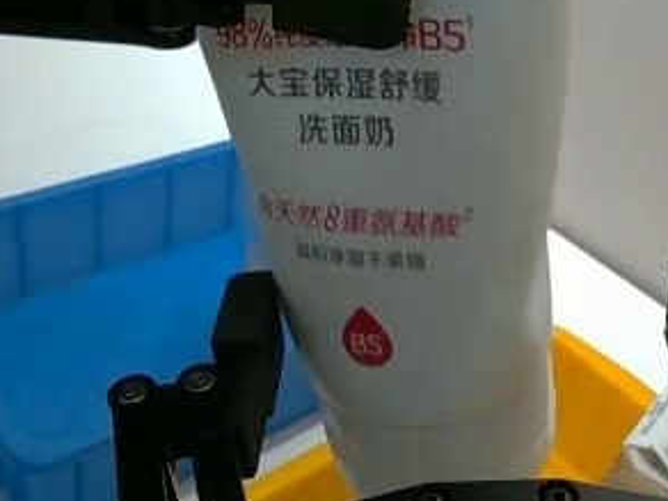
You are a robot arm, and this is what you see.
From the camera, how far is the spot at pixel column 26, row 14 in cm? approximately 12.0 centimetres
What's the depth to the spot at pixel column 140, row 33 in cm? approximately 12.0 centimetres
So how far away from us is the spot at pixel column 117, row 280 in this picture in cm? approximately 56.4 centimetres
